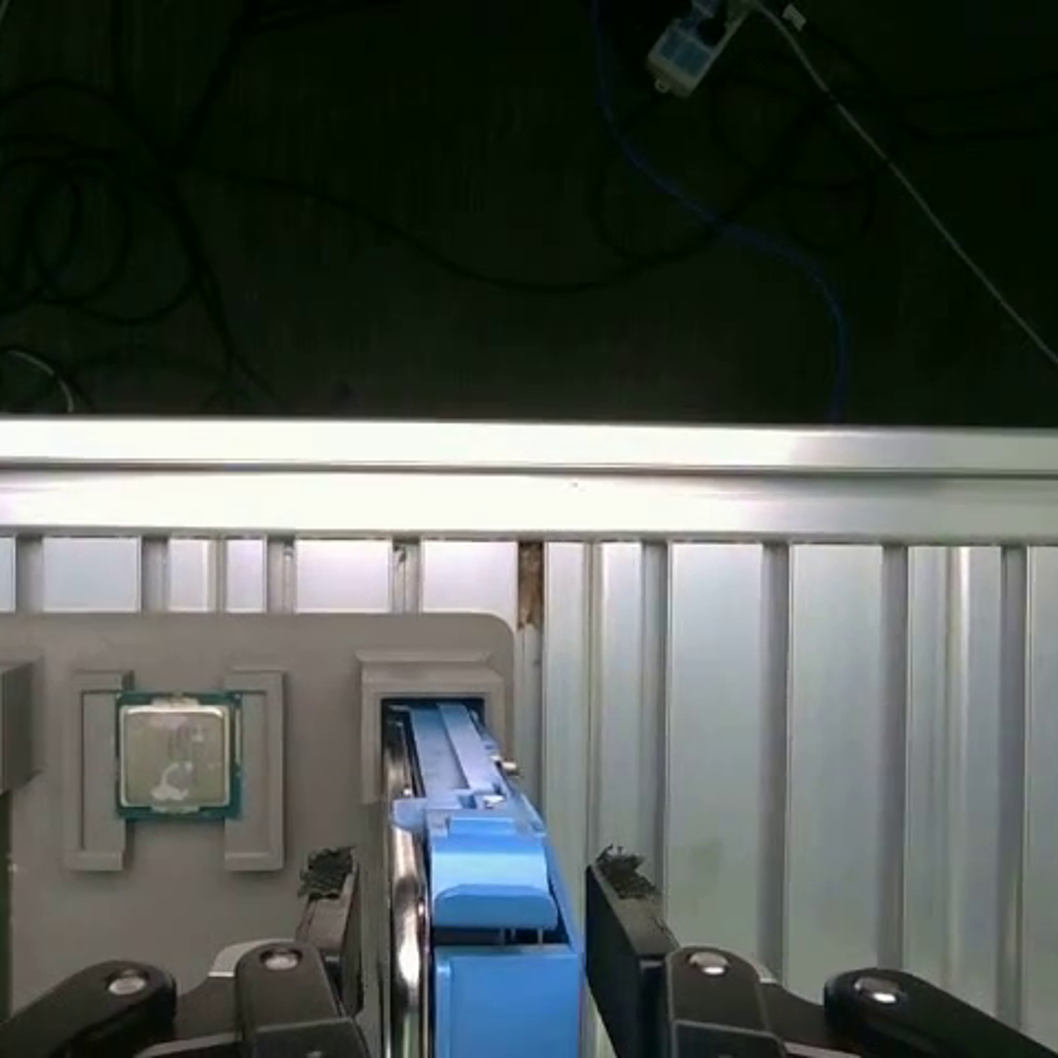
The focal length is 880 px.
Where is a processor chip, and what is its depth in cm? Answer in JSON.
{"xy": [177, 739], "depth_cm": 25.4}
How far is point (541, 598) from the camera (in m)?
0.283
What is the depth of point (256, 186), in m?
1.104
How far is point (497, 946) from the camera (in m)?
0.120
